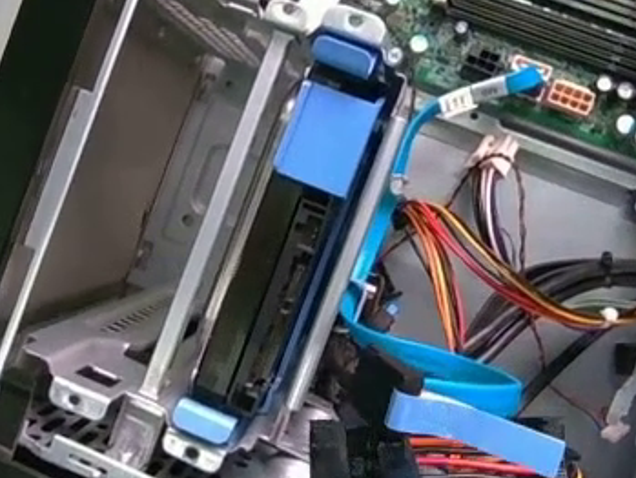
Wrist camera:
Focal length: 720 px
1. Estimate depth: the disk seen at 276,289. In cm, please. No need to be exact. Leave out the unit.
20
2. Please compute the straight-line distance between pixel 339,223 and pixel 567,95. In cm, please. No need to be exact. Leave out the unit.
16
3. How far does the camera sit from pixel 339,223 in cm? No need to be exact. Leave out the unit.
20
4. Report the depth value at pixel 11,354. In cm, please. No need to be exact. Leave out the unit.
20
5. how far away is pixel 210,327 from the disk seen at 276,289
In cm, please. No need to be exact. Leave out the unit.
2
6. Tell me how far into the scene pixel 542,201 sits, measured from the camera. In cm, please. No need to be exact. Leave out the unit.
33
